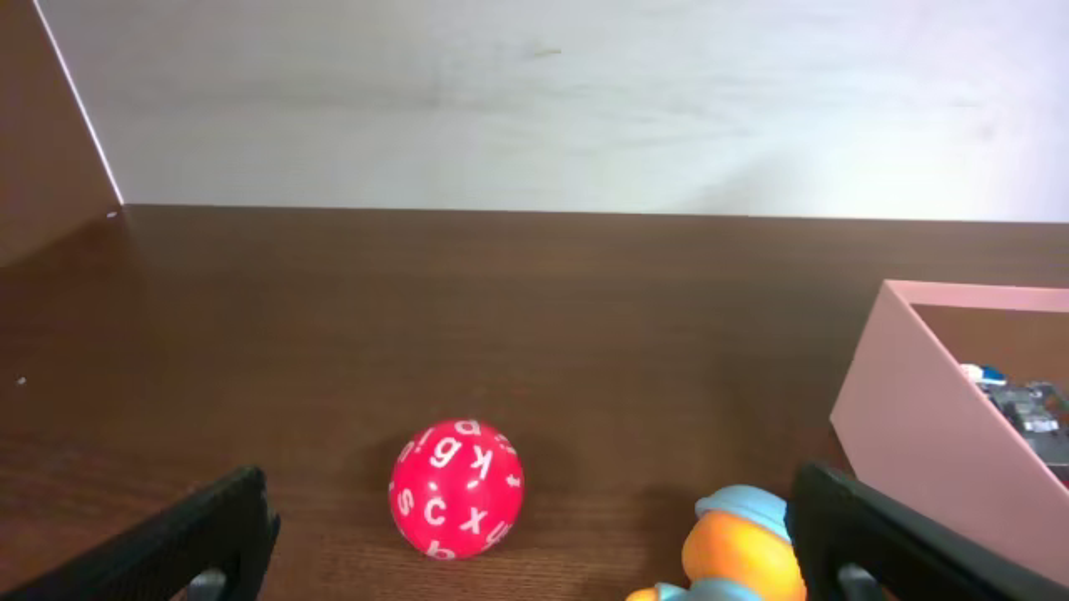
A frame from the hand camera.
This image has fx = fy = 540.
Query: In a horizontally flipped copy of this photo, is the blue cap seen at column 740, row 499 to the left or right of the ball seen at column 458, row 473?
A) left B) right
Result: A
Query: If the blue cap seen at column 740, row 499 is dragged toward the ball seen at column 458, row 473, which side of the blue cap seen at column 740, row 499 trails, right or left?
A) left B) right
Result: B
